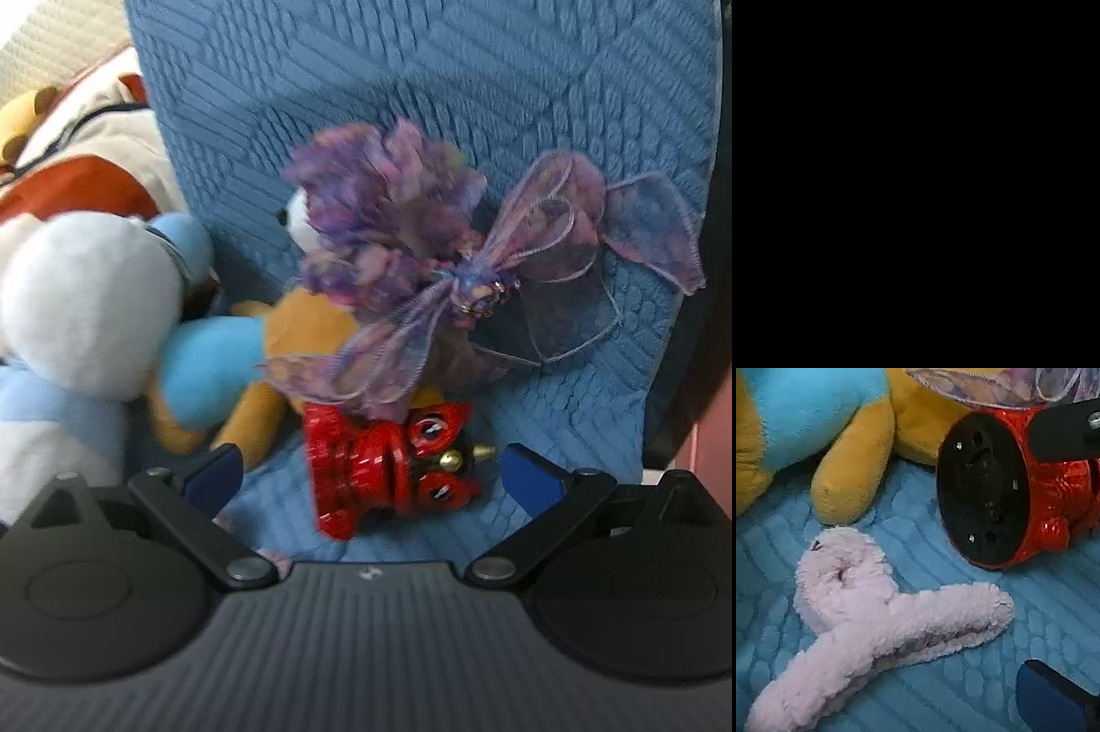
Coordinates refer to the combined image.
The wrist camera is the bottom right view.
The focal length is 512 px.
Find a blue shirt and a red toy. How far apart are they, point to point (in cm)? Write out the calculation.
Blue shirt: at (810, 401), depth ≈ 22.3 cm
Red toy: at (1013, 496), depth ≈ 21.9 cm
Offset across the image ≈ 10.0 cm
Depth offset = 22.3 − 21.9 = 0.4 cm
Distance = √(offset across the image² + depth offset²) = √(10.0² + 0.4²) = 10.0 cm
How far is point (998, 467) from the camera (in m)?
0.224
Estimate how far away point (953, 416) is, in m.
0.250
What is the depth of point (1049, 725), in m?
0.120
